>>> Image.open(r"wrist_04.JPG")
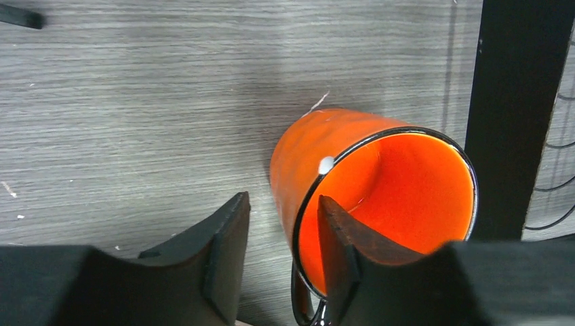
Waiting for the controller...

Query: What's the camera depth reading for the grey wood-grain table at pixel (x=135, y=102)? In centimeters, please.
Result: about 16.7 centimetres
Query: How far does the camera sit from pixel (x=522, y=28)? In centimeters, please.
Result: about 15.5 centimetres
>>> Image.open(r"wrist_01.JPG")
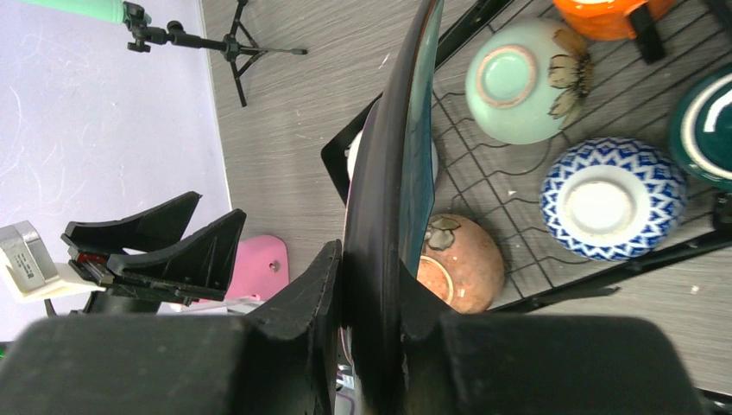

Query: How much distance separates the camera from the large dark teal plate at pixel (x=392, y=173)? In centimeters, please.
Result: about 10.1 centimetres
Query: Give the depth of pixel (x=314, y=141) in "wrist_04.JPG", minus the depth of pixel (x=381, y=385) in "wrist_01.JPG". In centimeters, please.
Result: 5.2 centimetres
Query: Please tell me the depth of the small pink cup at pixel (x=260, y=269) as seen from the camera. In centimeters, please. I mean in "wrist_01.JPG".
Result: about 66.5 centimetres
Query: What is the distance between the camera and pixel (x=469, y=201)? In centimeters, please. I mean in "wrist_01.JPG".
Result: about 45.2 centimetres
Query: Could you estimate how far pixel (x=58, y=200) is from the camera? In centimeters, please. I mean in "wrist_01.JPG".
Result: about 63.0 centimetres
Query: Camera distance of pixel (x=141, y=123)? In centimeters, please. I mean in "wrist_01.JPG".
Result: about 73.4 centimetres
